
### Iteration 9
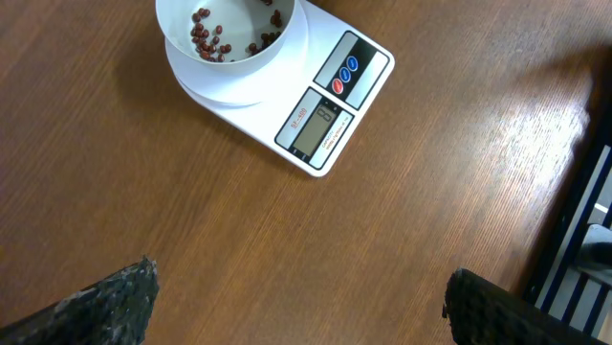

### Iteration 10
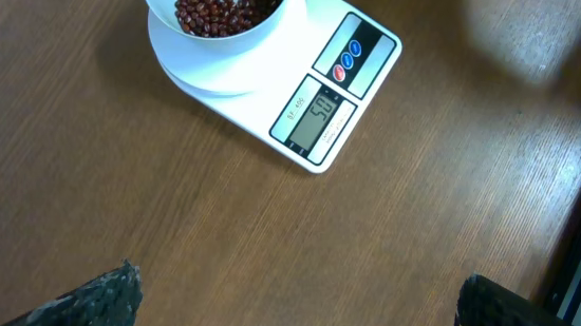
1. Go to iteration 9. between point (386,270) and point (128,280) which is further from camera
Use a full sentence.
Checking point (386,270) against point (128,280), the farther from the camera turns out to be point (386,270).
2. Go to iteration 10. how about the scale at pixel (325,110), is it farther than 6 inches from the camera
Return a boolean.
true
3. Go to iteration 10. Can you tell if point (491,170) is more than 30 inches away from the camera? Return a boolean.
false
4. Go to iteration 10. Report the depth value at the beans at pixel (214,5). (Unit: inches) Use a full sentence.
Relative to the camera, the beans at pixel (214,5) sit at a depth of 11.9 inches.
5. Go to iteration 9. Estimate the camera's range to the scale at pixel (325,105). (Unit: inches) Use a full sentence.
Relative to the camera, the scale at pixel (325,105) sits at a depth of 12.4 inches.
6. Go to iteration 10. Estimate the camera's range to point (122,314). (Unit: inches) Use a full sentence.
The distance between the camera and point (122,314) comes out to 3.4 inches.
